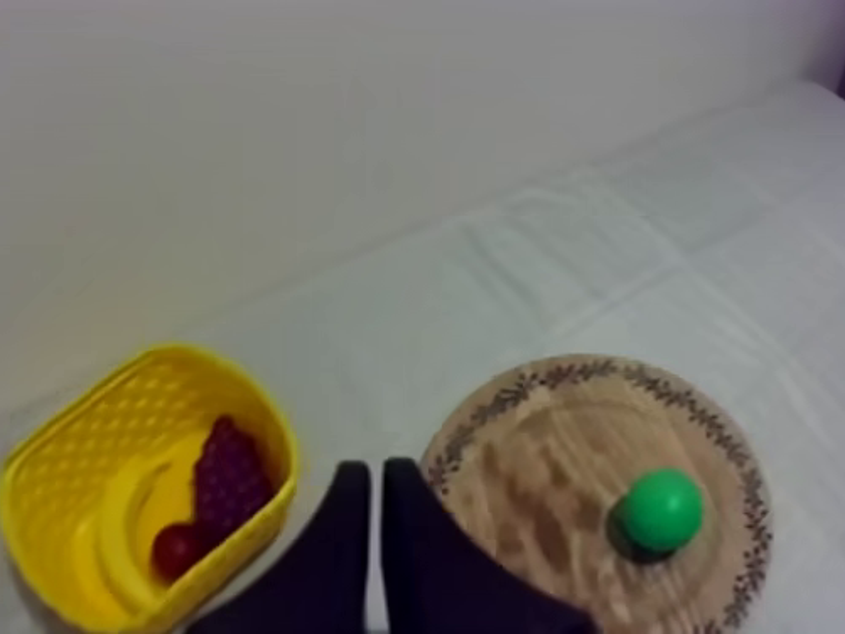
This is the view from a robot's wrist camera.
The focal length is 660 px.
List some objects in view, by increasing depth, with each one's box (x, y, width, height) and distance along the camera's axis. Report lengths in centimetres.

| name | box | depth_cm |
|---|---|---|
| green ball | [621, 469, 82, 84] | 45.4 |
| red apple | [152, 523, 57, 60] | 47.4 |
| purple grape bunch | [194, 415, 79, 128] | 50.8 |
| brown round plate | [423, 356, 349, 278] | 54.8 |

